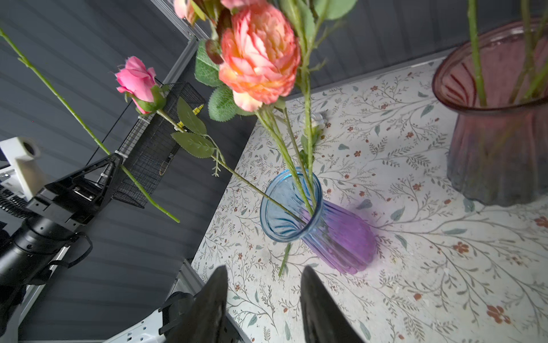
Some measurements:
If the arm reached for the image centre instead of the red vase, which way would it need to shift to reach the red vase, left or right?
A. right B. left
A. right
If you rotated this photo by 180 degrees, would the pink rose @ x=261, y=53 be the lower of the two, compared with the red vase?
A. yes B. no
A. yes
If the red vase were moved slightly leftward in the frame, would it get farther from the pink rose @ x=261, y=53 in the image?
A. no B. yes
A. no
